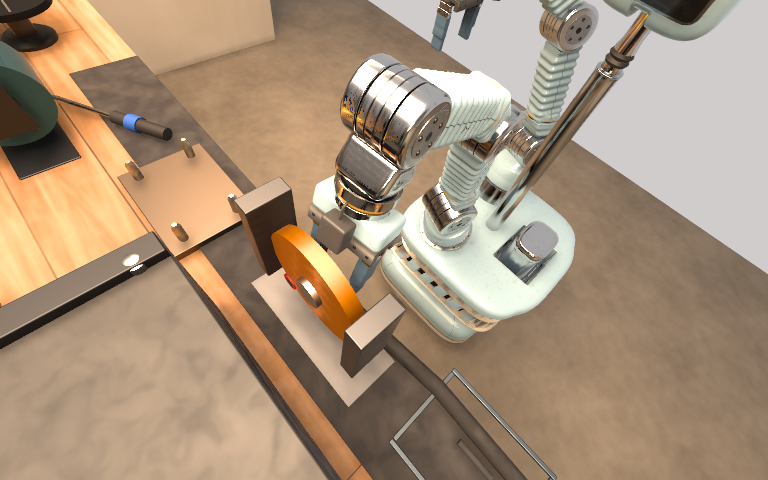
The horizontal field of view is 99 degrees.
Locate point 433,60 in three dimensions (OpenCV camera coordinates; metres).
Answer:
(0.368, -1.334, 2.437)

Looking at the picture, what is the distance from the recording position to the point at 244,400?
0.285 metres

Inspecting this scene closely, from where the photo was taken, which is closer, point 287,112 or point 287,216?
point 287,216

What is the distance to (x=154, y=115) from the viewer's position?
72.3cm

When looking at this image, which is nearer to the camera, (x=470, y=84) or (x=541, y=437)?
(x=470, y=84)

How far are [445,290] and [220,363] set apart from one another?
0.932m

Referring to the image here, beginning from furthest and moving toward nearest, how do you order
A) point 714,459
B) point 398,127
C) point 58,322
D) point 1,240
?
point 714,459, point 1,240, point 58,322, point 398,127

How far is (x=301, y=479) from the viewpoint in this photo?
262 millimetres

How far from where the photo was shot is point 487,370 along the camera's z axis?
1.315 metres

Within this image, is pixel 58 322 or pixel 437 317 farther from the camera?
pixel 437 317

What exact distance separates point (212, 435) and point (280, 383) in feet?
0.742

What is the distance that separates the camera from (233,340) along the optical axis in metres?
0.333

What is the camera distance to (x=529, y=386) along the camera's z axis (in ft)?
4.282

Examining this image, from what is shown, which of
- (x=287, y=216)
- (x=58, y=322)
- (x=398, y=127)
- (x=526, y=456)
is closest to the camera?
(x=398, y=127)

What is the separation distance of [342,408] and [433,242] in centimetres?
60.1

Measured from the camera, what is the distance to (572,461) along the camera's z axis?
46.79 inches

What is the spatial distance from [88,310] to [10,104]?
50.3cm

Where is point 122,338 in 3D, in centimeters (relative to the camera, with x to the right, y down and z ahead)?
(-23.6, 8.9, 29.6)

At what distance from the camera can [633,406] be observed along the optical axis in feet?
4.336

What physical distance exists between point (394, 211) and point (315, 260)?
98 mm

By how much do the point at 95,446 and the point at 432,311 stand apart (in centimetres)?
108.7

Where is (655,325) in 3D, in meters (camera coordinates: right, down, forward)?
(1.267, 0.399, 1.530)

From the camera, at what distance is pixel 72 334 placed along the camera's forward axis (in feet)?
0.960
